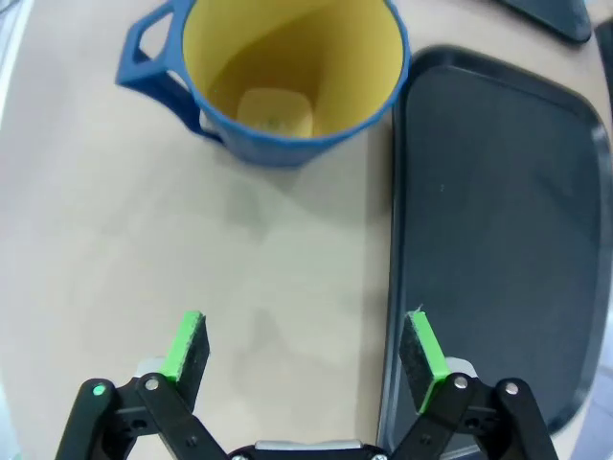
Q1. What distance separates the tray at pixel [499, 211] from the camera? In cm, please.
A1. 24 cm.

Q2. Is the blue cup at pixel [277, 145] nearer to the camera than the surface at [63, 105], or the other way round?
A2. The blue cup at pixel [277, 145].

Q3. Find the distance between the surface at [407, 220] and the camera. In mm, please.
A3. 226 mm.

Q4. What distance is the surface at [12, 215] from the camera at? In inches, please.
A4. 7 in.

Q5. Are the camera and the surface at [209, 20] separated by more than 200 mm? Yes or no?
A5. No.

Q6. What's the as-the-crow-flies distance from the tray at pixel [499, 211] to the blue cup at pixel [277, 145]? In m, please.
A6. 0.21 m.

